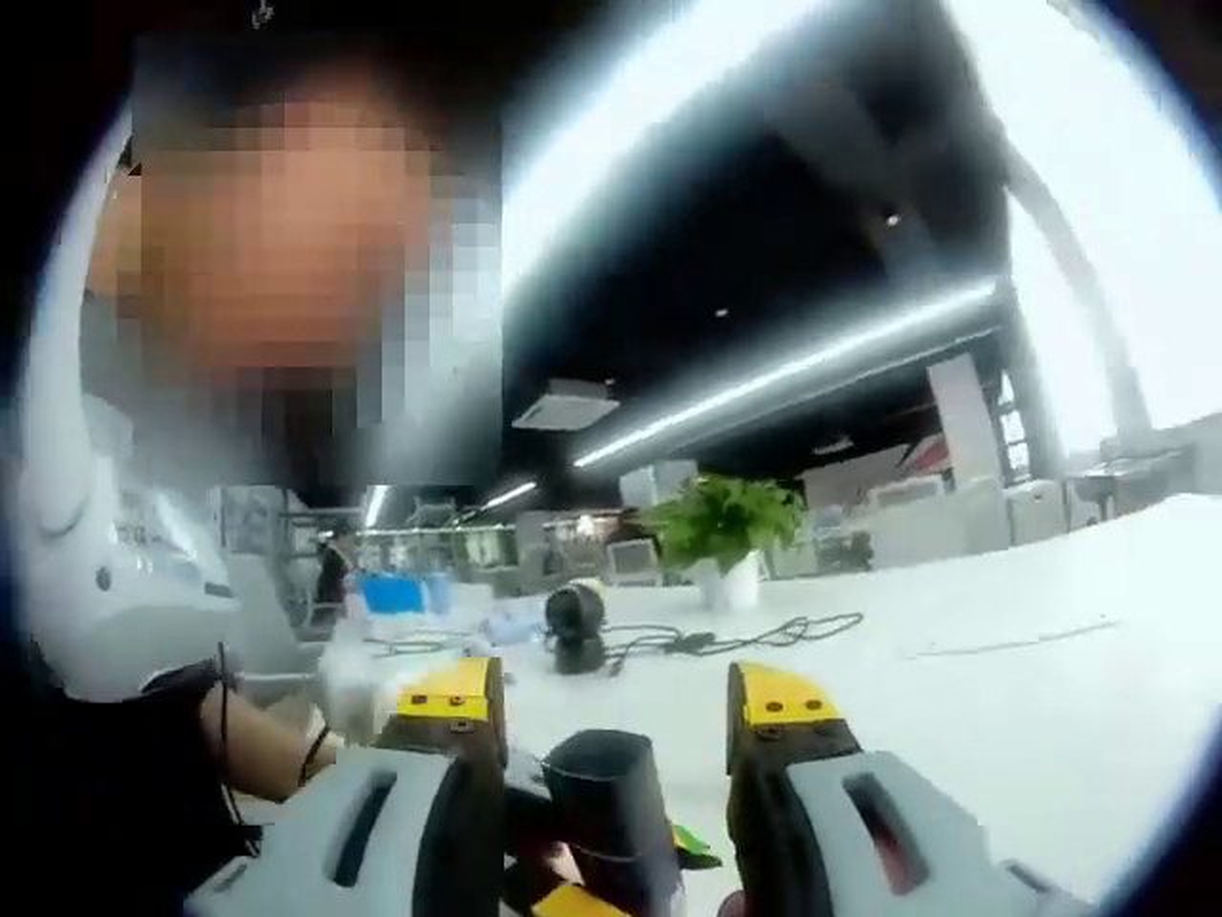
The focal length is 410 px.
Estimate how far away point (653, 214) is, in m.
2.129
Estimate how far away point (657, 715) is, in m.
0.383
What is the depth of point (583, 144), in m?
1.498
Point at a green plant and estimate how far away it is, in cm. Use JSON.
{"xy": [722, 516], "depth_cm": 87.6}
